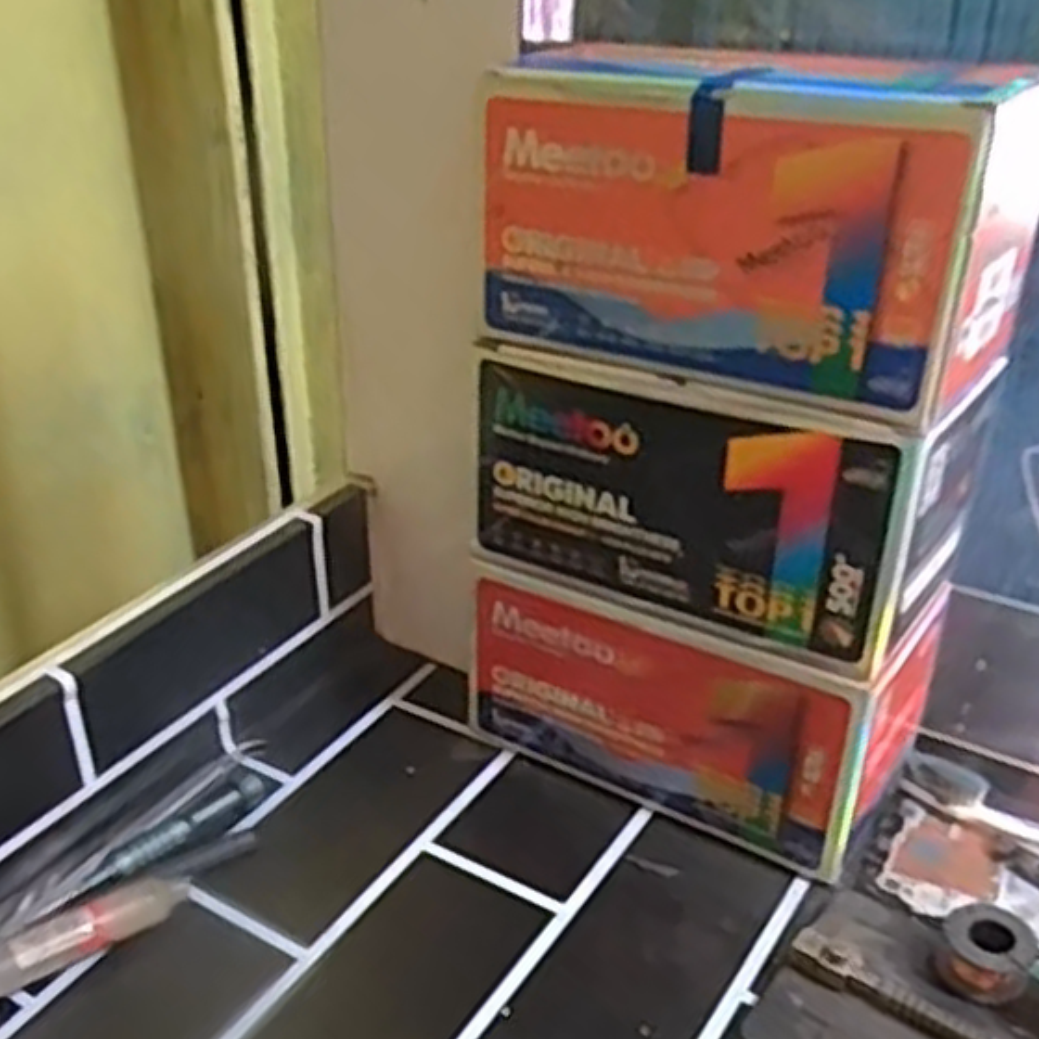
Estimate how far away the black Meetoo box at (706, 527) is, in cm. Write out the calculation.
Edges: (477, 493), (963, 528)
Physical span ≈ 19.1 cm
Span in the image = √((963 − 477)² + (528 − 493)²) = 487 px
Focal length ≈ 1210 px
Depth = focal length × physical span ÷ span in the image = 1210 × 19.1 ÷ 487 = 47.5 cm
